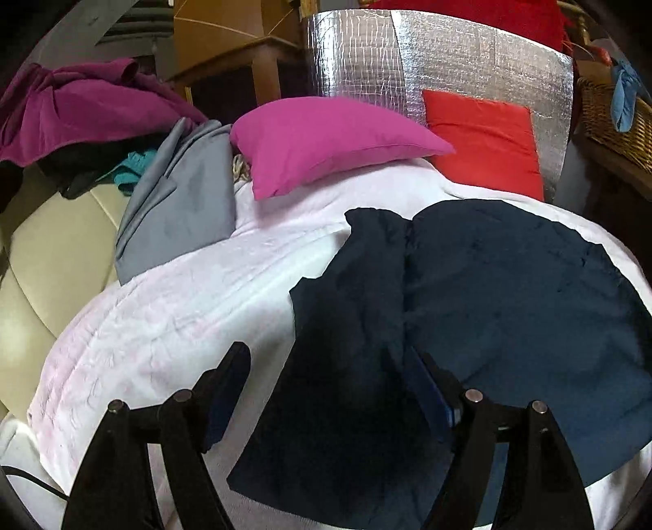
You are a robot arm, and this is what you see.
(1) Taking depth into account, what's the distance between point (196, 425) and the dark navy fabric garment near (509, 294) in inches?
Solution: 8.9 inches
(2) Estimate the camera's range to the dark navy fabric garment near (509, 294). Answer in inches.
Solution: 6.6 inches
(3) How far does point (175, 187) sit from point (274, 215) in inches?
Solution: 8.8 inches
